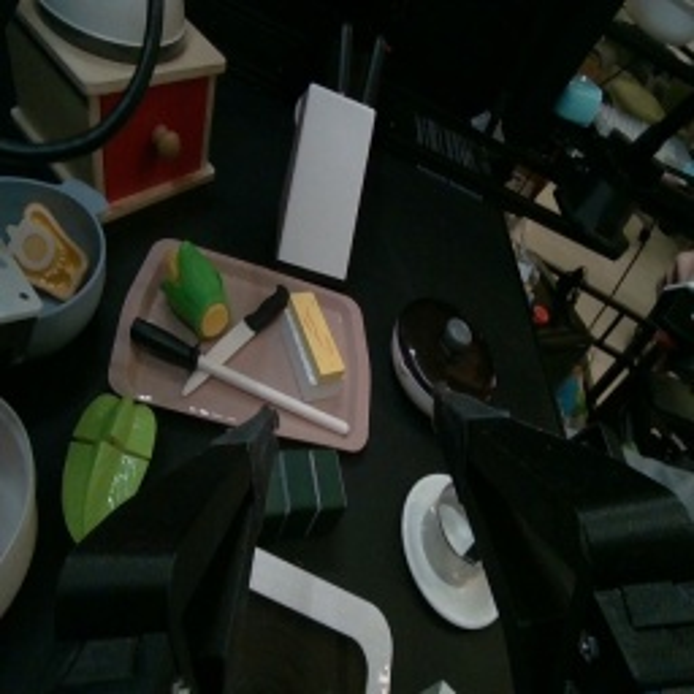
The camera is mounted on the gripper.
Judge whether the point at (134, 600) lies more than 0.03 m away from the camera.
yes

